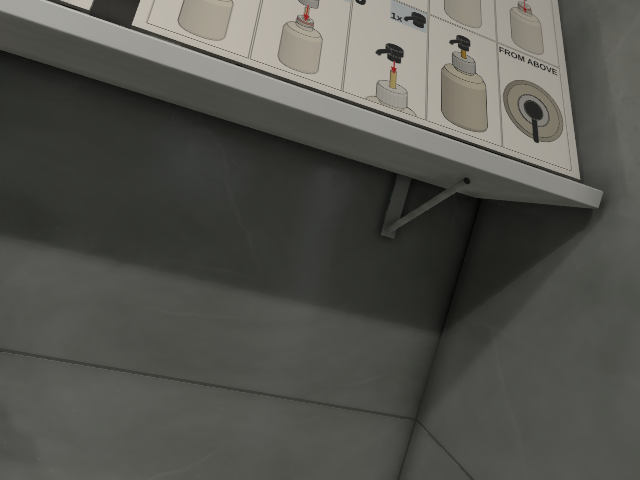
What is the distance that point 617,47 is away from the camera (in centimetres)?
54.7

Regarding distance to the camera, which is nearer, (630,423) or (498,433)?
(630,423)

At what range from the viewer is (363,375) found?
27.86 inches

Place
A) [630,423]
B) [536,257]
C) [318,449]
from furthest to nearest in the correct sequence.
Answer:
[318,449]
[536,257]
[630,423]

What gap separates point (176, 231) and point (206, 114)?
0.141 meters

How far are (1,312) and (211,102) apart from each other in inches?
13.26

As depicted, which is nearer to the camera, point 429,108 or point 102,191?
point 429,108

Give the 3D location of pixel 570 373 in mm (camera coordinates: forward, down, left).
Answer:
(500, 127, -237)

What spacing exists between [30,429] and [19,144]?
0.324 metres

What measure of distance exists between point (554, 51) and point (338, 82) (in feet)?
0.923

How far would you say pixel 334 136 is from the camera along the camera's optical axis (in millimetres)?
506

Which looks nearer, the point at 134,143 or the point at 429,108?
the point at 429,108

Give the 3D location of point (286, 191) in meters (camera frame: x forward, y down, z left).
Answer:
(0.649, -0.060, 0.041)

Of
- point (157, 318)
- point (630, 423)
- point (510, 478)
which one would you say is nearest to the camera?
point (630, 423)

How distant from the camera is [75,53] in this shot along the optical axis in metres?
0.442

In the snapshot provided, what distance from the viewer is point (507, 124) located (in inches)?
19.70

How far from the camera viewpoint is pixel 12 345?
1.945ft

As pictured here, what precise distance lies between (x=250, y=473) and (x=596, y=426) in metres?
0.424

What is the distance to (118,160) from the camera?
1.956ft

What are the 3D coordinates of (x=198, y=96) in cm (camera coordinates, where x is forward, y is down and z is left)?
(49.2, -13.4, 11.3)

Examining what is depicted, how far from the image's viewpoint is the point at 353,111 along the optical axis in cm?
43.0

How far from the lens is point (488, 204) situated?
69.9 centimetres

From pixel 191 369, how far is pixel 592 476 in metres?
0.439
